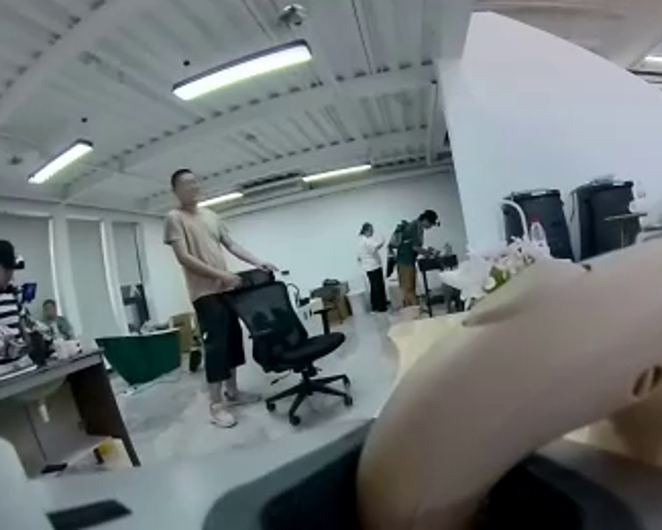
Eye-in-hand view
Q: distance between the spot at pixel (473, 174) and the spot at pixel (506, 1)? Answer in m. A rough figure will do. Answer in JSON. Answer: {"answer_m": 5.4}
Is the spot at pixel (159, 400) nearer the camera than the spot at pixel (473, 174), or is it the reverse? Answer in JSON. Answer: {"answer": "spot at pixel (473, 174)"}
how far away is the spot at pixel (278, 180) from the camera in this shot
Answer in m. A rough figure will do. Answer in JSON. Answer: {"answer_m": 5.0}
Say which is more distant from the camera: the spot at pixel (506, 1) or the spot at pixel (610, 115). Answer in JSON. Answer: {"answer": "spot at pixel (506, 1)"}
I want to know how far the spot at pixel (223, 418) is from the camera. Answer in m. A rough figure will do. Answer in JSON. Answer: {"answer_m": 2.2}
